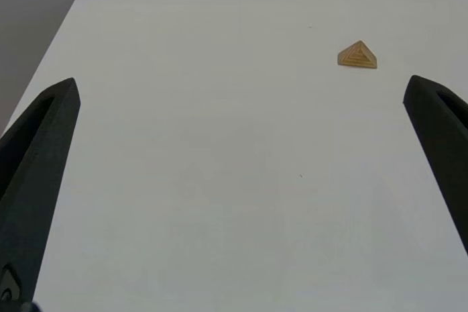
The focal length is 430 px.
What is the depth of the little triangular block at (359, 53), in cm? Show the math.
True span ≈ 4.1 cm
Endpoints: (341, 51), (374, 55)
Span in pixels = sqrt((374 - 341)^2 + (55 - 51)^2) = 33 px
Depth = focal length * true span / span in pixels = 430 * 4.1 / 33 = 53.4 cm
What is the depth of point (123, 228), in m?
0.371
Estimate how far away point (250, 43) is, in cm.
58.7
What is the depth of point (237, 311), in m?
0.316
